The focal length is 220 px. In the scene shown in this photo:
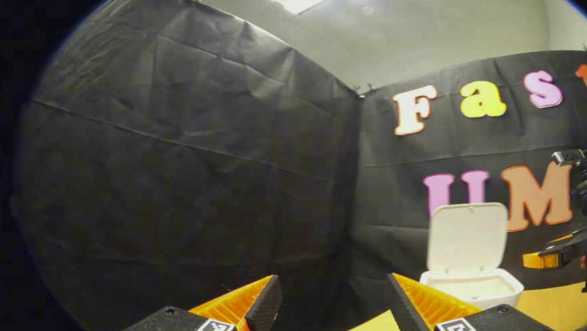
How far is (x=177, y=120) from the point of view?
53.1 cm

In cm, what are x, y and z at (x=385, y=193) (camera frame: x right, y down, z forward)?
(46.5, 16.0, 99.2)

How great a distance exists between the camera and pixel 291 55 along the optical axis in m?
0.900

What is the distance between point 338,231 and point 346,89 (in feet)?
3.106

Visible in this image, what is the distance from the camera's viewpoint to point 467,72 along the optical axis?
74.7cm

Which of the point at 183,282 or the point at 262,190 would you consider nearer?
the point at 183,282

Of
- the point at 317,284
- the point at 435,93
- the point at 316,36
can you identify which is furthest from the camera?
the point at 316,36

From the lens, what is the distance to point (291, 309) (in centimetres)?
67.7

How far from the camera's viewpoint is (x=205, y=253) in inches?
20.75

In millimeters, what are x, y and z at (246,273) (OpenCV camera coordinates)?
(-168, 387, 597)

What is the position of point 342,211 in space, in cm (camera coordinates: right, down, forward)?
(24.2, 26.1, 101.1)

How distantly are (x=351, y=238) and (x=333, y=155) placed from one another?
54.1cm

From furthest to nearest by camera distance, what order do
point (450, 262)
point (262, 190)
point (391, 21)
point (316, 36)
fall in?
point (316, 36)
point (391, 21)
point (262, 190)
point (450, 262)

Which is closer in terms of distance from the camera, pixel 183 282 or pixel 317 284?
pixel 183 282

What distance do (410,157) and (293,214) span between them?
644 mm

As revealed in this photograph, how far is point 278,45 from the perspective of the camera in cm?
84.4

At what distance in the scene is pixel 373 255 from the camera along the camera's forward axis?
96.5 centimetres

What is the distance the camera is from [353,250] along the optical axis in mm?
1067

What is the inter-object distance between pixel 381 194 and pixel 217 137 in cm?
82.9

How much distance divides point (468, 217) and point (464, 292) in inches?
8.05

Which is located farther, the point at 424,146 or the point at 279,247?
the point at 424,146

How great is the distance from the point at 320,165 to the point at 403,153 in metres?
0.441

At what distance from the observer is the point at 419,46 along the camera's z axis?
1778mm
